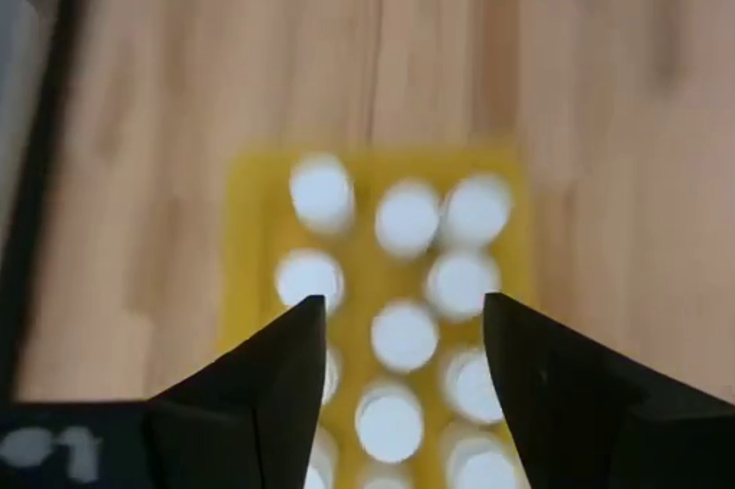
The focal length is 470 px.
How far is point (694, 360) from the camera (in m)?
0.32
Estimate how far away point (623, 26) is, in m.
0.36
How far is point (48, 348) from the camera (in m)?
0.33
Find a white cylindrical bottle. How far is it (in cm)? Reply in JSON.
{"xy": [387, 416], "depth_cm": 25.1}
